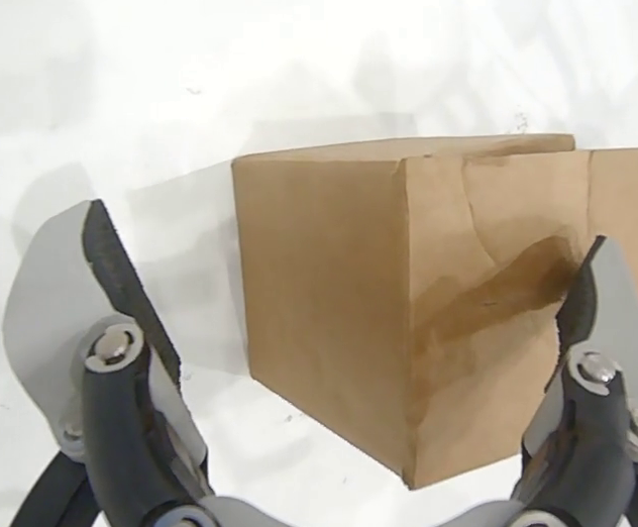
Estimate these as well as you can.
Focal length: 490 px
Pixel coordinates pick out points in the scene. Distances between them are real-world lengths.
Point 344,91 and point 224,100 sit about 5.2 centimetres from each other.
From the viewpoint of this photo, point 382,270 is 10.6 centimetres away.
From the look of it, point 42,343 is 8.4 centimetres from the camera.
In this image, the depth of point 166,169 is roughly 15.1 centimetres.
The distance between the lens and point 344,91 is 18.6 centimetres.
